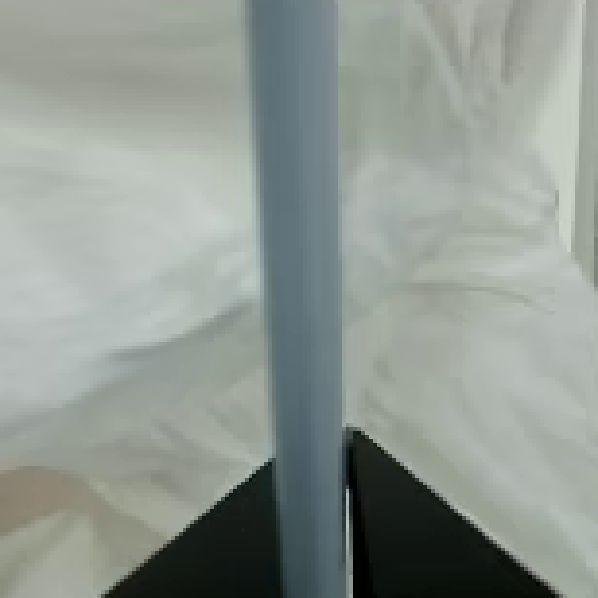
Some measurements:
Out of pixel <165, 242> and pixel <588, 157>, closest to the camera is pixel <165, 242>.
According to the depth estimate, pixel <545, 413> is 27.4 cm from the camera.
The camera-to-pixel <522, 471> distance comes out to 26.6 cm.
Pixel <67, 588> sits 23.2 cm from the camera.
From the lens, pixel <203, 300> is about 25.3 cm away.
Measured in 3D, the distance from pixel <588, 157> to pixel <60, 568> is 27.4 cm.
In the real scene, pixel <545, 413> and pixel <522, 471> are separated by 2.0 cm, point to point.
